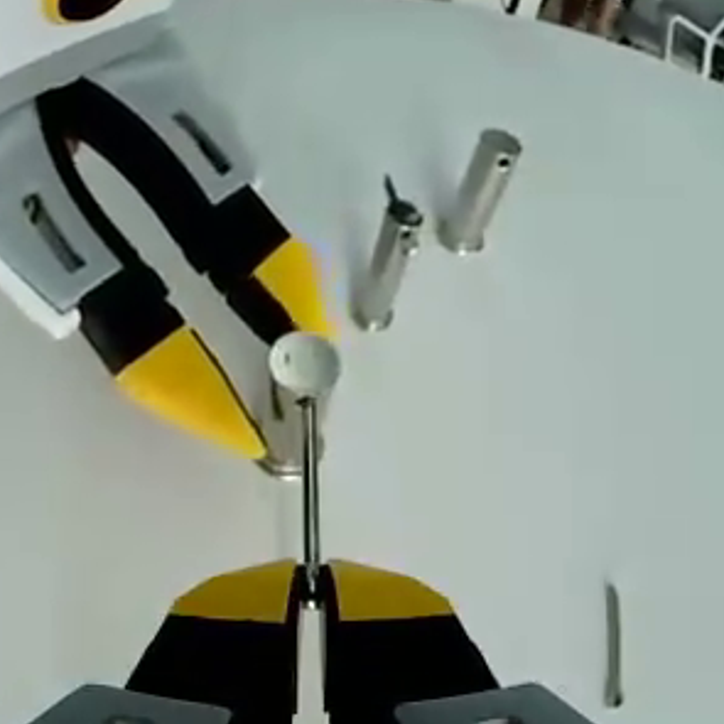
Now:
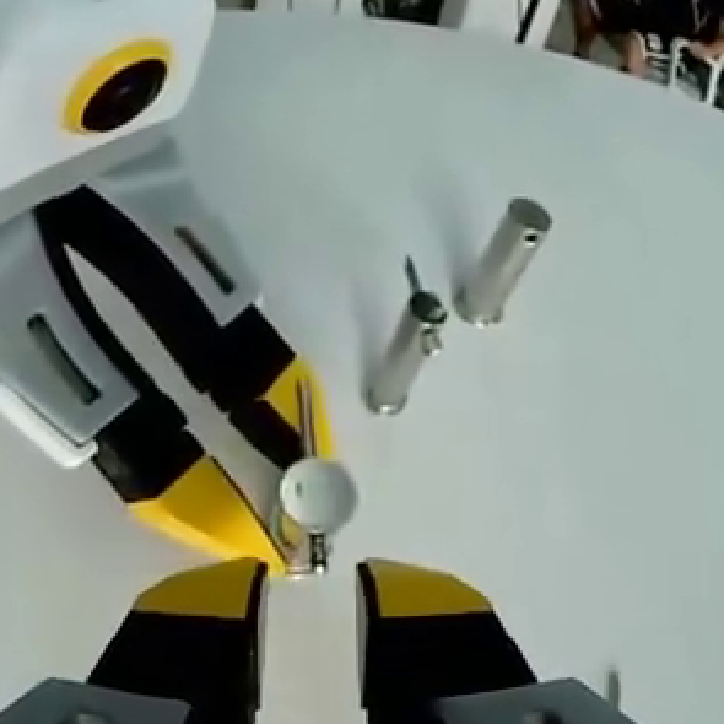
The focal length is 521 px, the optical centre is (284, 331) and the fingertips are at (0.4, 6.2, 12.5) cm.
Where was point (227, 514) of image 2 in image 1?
[207, 387]
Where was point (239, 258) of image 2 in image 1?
[237, 143]
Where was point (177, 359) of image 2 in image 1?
[176, 240]
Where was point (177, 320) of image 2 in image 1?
[172, 199]
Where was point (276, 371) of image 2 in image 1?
[268, 249]
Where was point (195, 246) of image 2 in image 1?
[192, 131]
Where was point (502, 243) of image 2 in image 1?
[478, 171]
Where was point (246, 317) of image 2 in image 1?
[240, 196]
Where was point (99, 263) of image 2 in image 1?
[101, 150]
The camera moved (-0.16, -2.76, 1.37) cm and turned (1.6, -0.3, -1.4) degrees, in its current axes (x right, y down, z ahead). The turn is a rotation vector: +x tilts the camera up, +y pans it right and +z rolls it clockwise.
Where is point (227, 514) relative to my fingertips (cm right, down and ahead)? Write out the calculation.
In image 1: (207, 387)
Lens distortion: small
Corrected for the turn = (207, 387) rotated by (-1.6, 0.3, 1.4) degrees = (208, 400)
Parallax in y = 400 - 514 = -114 px
Pixels from centre = 400 - 331 = 69 px
Depth = (focal length * move down - pixels from centre * move ahead) / parallax = (521 * (-2.76) - 69 * 1.37) / (-114) = (-1437.96 - 94.53) / (-114) = -1532.49 / (-114) = 13.4 cm
Right of the camera ≈ -1.6 cm
Down from the camera ≈ 4.9 cm
Offset = (right, down, depth) - fingertips = (-1.6, 4.9, 13.4) - (0.4, 6.2, 12.5) = (-2.0, -1.3, 0.9) cm
Between the fingers? maybe
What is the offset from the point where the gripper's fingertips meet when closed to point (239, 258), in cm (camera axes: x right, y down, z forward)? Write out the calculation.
In image 1: (237, 143)
Lens distortion: too large to triangulate
Estimated depth ≈ 16.4 cm
Right of the camera = (x - centre x) * depth / focal length = (239 - 284) * 16.4 / 521 = -1.4 cm
Down from the camera = (y - centre y) * depth / focal length = (258 - 331) * 16.4 / 521 = -2.3 cm
Offset = (right, down, depth) - fingertips = (-1.4, -2.3, 16.4) - (0.4, 6.2, 12.5) = (-1.8, -8.5, 3.9) cm
Between the fingers? no
